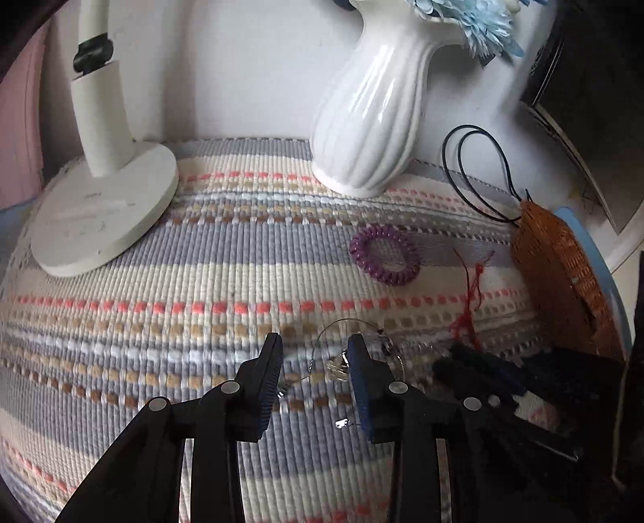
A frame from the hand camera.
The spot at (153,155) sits 17.1cm from the camera.
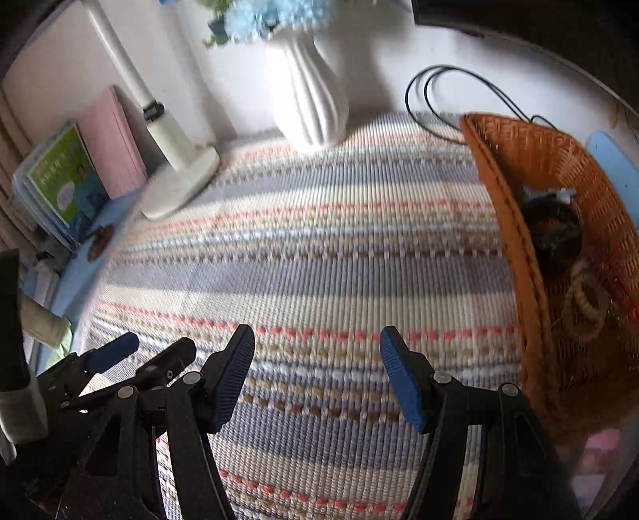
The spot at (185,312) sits 21.2cm from the camera.
